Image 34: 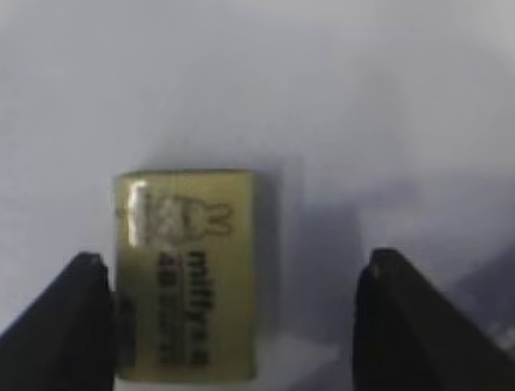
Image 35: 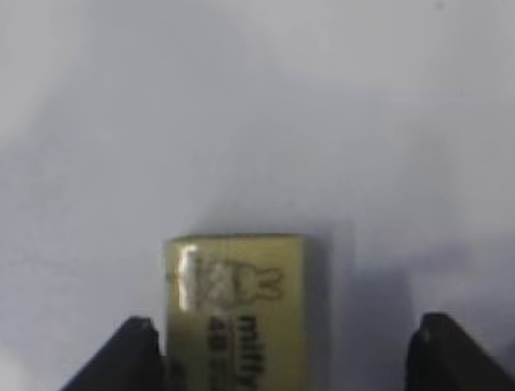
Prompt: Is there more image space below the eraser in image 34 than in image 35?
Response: yes

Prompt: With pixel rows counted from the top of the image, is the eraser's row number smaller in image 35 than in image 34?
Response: no

